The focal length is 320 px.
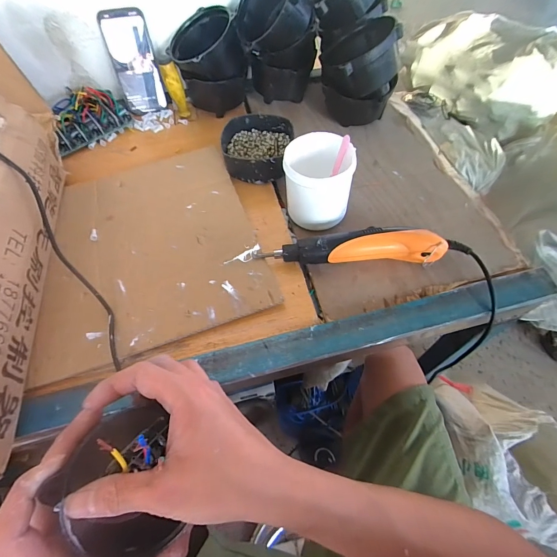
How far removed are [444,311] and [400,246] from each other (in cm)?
10.1

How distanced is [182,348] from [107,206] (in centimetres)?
28.1

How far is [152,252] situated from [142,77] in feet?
1.322

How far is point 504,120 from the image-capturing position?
4.197 ft

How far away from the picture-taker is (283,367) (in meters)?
0.382

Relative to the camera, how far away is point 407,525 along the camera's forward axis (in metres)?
0.228

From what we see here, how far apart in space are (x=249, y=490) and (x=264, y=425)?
3.025 feet

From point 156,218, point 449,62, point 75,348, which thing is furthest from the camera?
point 449,62

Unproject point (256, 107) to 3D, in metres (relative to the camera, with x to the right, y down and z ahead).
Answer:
(-0.046, -0.364, 0.683)

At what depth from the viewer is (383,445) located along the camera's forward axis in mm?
508

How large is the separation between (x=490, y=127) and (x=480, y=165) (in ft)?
0.895

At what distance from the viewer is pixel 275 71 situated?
598 millimetres

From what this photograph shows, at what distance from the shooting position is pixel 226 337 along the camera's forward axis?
0.407 m

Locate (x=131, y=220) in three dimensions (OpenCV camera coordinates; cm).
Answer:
(-22.8, -9.0, 49.8)

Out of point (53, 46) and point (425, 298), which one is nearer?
point (425, 298)

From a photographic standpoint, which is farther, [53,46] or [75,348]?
[53,46]

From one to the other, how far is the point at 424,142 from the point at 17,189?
635mm

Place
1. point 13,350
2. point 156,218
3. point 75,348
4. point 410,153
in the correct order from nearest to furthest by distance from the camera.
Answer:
point 13,350 < point 75,348 < point 156,218 < point 410,153

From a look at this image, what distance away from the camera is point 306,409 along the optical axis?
103.7 cm

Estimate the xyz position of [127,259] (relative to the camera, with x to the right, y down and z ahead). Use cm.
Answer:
(-21.7, -2.7, 46.1)

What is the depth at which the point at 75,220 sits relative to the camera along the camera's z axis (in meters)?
0.504

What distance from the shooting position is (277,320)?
0.416 metres

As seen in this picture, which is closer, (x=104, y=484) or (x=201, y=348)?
(x=104, y=484)
